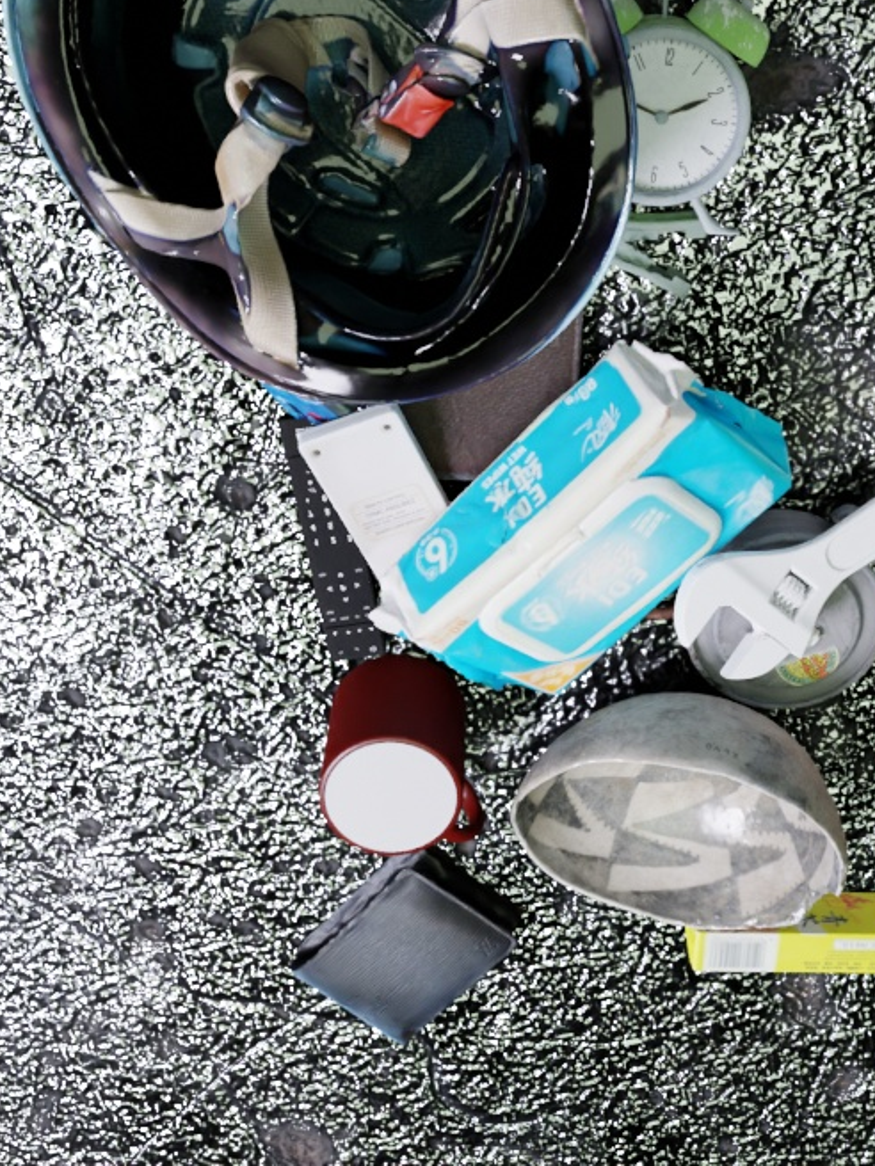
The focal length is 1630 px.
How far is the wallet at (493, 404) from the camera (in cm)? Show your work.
Opposite edges: (404, 417), (581, 326)
True size parallel to the image plane: about 9.7 cm
Size in pixels = sqrt((581 - 404)^2 + (417 - 326)^2) = 199 px
Distance = focal length * true size / size in pixels = 1630 * 9.7 / 199 = 79.5 cm
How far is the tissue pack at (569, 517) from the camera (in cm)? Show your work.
Opposite edges: (444, 663), (727, 394)
True size parallel to the image plane: about 19.1 cm
Size in pixels = sqrt((727 - 444)^2 + (663 - 394)^2) = 390 px
Distance = focal length * true size / size in pixels = 1630 * 19.1 / 390 = 79.8 cm
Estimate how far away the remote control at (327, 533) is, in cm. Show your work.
Opposite edges: (302, 421), (353, 665)
True size parallel to the image plane: about 12.9 cm
Size in pixels = sqrt((353 - 302)^2 + (665 - 421)^2) = 249 px
Distance = focal length * true size / size in pixels = 1630 * 12.9 / 249 = 84.4 cm
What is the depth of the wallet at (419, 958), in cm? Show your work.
Opposite edges: (339, 1005), (472, 878)
True size parallel to the image plane: about 10.7 cm
Size in pixels = sqrt((472 - 339)^2 + (1005 - 878)^2) = 184 px
Distance = focal length * true size / size in pixels = 1630 * 10.7 / 184 = 94.8 cm
